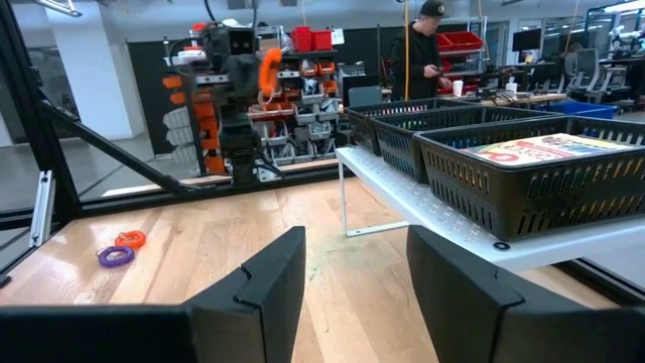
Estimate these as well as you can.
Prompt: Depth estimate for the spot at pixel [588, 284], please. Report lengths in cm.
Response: Approximately 38.8 centimeters

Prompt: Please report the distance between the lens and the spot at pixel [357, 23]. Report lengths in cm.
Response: Approximately 454.1 centimeters

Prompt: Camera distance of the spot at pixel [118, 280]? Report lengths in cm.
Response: Approximately 44.8 centimeters

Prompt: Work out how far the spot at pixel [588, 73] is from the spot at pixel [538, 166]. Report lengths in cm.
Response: Approximately 583.2 centimeters

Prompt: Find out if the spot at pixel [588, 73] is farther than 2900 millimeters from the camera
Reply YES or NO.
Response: YES

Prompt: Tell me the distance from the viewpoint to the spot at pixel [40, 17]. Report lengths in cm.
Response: Approximately 407.5 centimeters

